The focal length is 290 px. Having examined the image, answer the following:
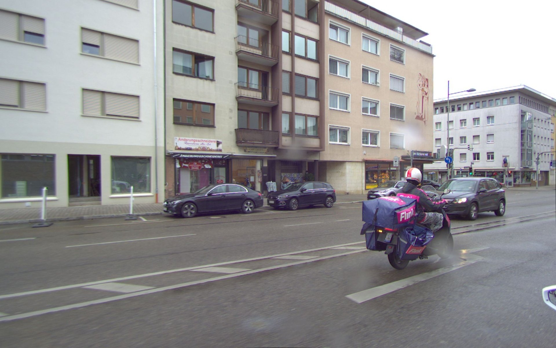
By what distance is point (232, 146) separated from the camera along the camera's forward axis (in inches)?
755

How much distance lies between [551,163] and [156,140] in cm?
6667

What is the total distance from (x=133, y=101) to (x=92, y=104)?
1965mm

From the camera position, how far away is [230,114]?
1906cm

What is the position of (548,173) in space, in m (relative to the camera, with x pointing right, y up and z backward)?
(53.23, 0.41, -56.62)

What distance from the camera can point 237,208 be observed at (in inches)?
573

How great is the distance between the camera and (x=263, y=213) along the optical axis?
12874 mm

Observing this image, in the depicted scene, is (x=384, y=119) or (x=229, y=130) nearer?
(x=229, y=130)

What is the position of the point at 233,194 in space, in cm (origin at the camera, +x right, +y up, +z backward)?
(-216, -84, -1332)

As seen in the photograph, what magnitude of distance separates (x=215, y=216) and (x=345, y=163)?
16.0m

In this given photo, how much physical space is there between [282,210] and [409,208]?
9.85 meters

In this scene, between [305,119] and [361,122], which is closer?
[305,119]

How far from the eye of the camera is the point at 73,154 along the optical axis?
15.4 m

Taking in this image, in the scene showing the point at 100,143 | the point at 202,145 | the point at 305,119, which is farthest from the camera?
the point at 305,119

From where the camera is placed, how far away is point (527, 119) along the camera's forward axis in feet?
156

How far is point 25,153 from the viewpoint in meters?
13.4

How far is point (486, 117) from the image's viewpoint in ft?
161

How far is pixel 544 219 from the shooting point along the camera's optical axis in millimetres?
10604

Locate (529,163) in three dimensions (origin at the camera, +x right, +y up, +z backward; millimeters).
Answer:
(43737, 2082, -50047)

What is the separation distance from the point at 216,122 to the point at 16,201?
10658mm

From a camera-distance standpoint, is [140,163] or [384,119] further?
[384,119]

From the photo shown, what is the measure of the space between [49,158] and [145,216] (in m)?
6.53

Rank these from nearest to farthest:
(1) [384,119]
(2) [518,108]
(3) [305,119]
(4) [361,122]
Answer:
(3) [305,119] → (4) [361,122] → (1) [384,119] → (2) [518,108]
